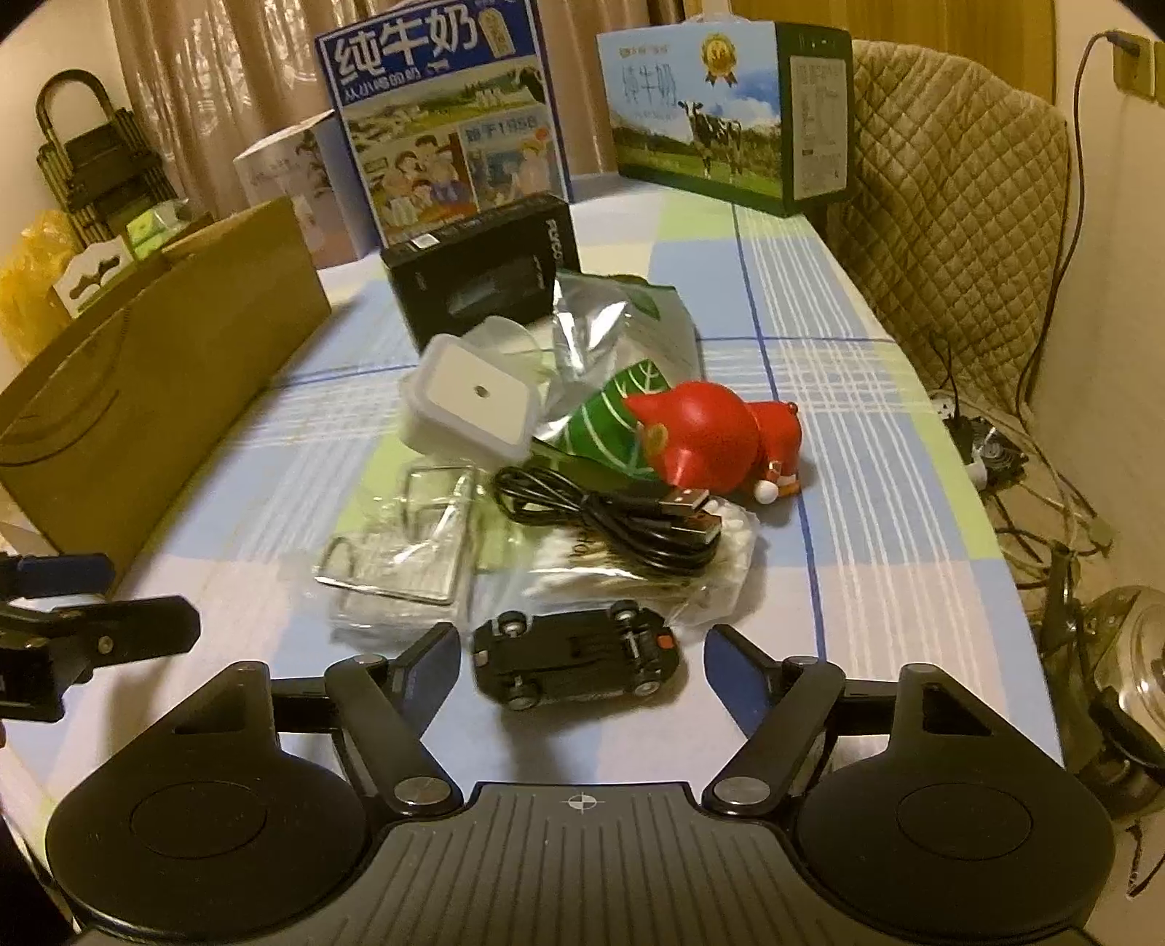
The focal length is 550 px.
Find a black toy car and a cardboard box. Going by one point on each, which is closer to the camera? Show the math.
Black toy car: pixel (580, 655), depth ≈ 16.6 cm
Cardboard box: pixel (164, 386), depth ≈ 28.7 cm
Compare the depths: 16.6 < 28.7
Answer: black toy car
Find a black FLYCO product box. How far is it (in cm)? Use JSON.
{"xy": [479, 267], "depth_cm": 32.5}
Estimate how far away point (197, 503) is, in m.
0.300
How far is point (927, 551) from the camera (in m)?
0.192
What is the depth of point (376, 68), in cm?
38.7
